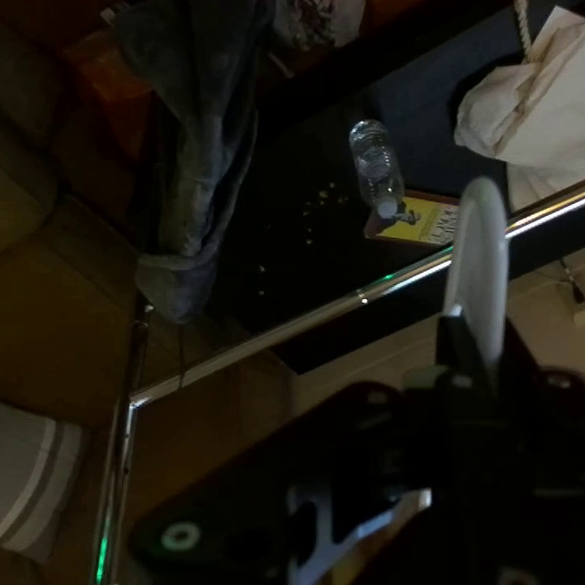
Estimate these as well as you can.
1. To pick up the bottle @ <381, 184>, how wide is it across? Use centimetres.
About 6.3 centimetres.
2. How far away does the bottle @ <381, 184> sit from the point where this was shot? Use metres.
Depth: 0.821 metres.
